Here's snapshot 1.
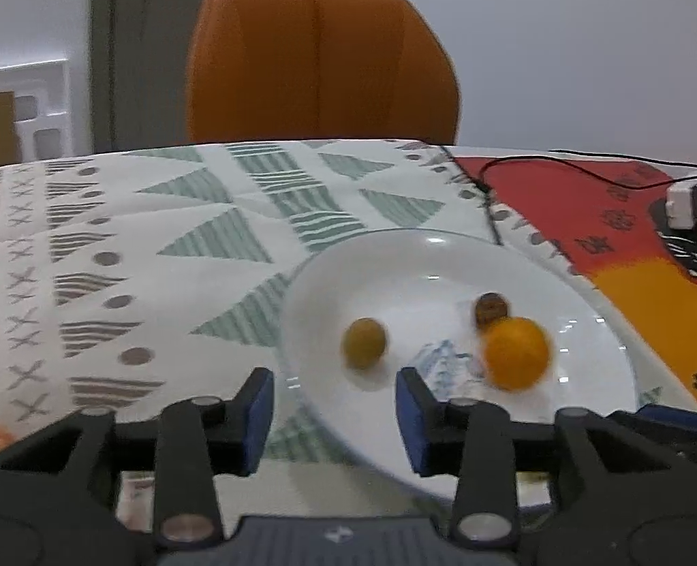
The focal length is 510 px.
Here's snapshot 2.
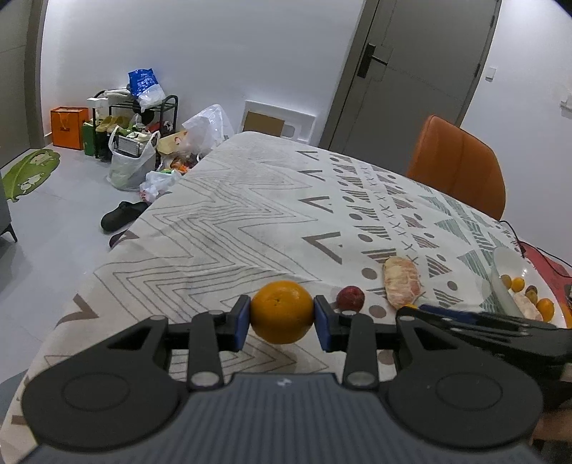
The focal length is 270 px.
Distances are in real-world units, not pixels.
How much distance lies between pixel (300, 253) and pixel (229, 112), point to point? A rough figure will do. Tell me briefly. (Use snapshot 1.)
Close to 364 millimetres.
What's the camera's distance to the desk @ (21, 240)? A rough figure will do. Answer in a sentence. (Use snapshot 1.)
That's 312 millimetres.
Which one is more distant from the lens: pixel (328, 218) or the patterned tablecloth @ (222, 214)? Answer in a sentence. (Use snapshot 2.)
Pixel (328, 218) is deeper.
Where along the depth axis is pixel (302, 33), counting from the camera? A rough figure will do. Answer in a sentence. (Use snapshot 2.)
The depth is 1220 millimetres.
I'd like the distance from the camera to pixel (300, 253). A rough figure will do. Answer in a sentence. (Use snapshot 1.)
I'd estimate 355 millimetres.
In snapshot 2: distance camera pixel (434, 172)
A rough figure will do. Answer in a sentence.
It's 699 millimetres away.
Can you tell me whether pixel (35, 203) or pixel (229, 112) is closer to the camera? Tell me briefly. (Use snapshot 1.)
Looks like pixel (35, 203).
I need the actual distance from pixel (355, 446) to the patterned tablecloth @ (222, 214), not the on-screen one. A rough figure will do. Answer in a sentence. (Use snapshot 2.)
My estimate is 250 millimetres.
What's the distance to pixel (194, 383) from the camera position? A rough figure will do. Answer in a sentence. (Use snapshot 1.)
It's roughly 251 millimetres from the lens.
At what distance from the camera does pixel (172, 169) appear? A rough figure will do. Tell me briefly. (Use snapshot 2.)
1459 millimetres.
